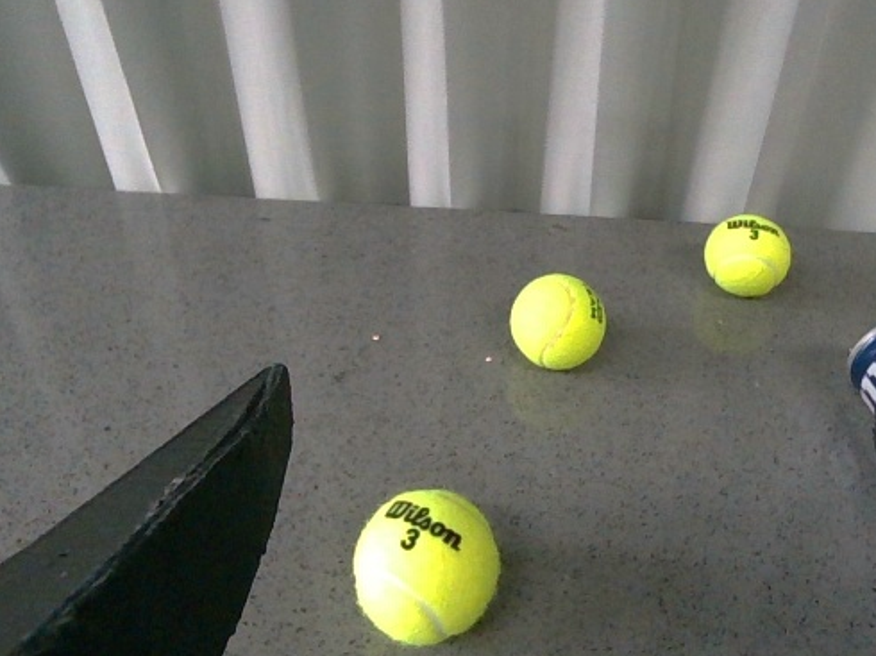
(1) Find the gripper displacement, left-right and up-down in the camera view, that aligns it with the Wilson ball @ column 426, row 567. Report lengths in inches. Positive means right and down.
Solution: [-1.8, 8.2]
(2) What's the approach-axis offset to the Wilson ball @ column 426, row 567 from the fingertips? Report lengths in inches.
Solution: 4.8
